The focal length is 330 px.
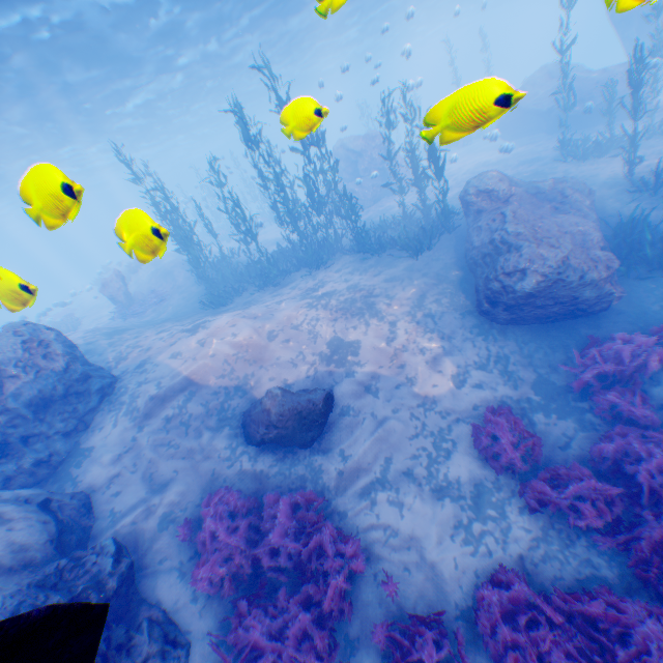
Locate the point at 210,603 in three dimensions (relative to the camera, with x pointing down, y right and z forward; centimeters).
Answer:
(499, -221, 608)

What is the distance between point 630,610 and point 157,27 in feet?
87.4

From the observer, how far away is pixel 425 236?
13.2 metres

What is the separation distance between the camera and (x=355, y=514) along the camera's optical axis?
22.5 ft

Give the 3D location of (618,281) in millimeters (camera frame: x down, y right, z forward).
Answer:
(-1430, 8184, 9438)

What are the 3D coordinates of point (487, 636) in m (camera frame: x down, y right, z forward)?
(4.41, 2.26, 4.80)

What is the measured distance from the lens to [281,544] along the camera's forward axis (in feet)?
21.3

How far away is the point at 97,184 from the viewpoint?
5519cm

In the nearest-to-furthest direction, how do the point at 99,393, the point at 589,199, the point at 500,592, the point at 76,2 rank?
the point at 500,592 → the point at 99,393 → the point at 589,199 → the point at 76,2

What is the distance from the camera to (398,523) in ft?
21.3

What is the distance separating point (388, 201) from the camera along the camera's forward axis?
2281cm

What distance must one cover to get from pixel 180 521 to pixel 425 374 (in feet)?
21.9

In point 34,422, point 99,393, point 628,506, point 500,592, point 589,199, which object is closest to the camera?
point 500,592

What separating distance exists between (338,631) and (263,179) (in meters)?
14.4

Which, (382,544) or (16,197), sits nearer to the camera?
(382,544)

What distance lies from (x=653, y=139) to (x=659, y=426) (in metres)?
14.6

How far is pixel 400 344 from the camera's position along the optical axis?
959 centimetres

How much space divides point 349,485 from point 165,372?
643cm

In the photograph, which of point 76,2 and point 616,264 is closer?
point 616,264

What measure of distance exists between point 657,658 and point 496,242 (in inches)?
337

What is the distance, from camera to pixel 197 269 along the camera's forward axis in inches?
719

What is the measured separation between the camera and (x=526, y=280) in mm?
8531

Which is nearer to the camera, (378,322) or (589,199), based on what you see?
(378,322)
